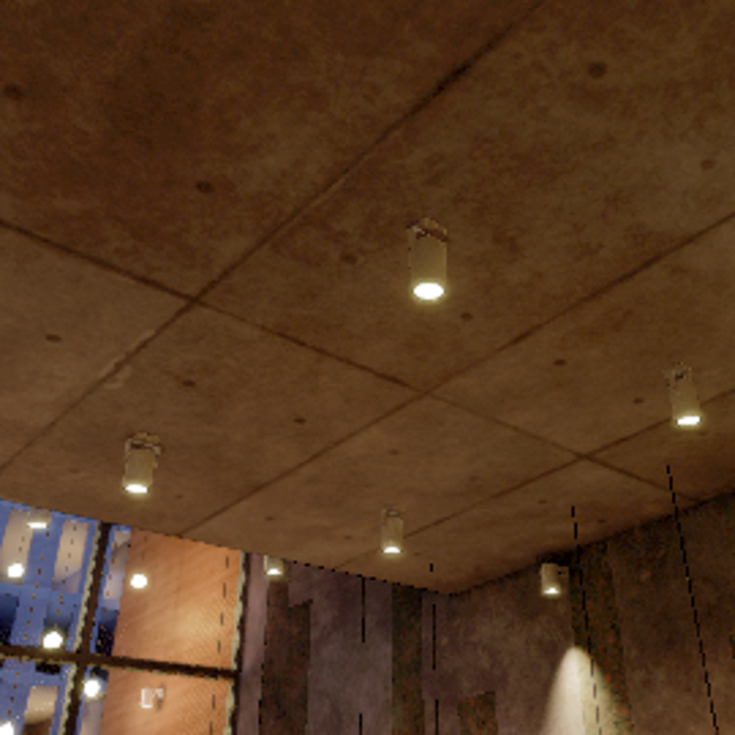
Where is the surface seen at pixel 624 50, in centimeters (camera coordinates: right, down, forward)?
(95, -116, 305)

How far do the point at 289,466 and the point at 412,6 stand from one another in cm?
379

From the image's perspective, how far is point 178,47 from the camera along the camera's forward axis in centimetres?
316

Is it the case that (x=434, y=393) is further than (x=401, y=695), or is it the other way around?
(x=401, y=695)

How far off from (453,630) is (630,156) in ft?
20.6

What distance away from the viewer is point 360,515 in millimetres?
6955

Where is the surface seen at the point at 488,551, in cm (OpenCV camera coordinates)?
(112, 164, 772)

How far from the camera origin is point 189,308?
453 cm

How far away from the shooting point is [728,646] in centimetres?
626

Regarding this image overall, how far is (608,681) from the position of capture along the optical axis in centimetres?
704

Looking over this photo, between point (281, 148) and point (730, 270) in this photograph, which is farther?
point (730, 270)

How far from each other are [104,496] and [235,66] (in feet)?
13.6

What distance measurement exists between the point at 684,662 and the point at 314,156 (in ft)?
16.6

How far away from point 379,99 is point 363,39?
10.8 inches

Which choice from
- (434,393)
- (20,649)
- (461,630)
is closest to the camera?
(434,393)

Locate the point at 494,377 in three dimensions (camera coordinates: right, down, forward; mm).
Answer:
(770, 55, 5081)

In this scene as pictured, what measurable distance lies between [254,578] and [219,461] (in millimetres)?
6453

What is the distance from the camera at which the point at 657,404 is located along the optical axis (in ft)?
17.6

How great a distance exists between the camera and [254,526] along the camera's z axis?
713 centimetres

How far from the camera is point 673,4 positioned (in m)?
2.87

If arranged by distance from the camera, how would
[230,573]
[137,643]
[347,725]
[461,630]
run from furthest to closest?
[137,643], [230,573], [347,725], [461,630]

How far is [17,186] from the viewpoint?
381 cm

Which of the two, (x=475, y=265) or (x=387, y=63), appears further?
(x=475, y=265)
